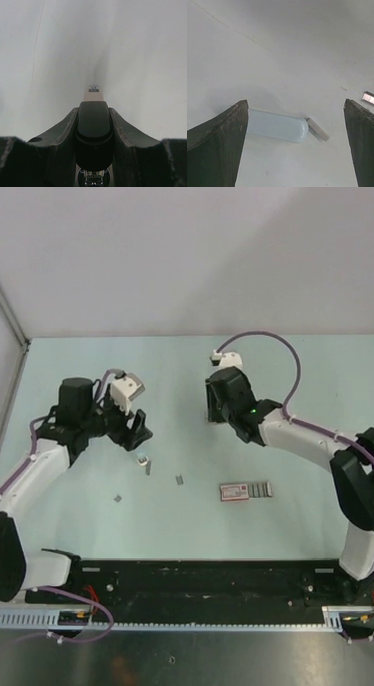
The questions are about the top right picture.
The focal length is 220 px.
Tell me which way, left or right, the TCP should go for the staple strip near (318,129).
right
The staple strip near (318,129): how far in front of the fingers, along the direction the hand points?
about 4.9 cm
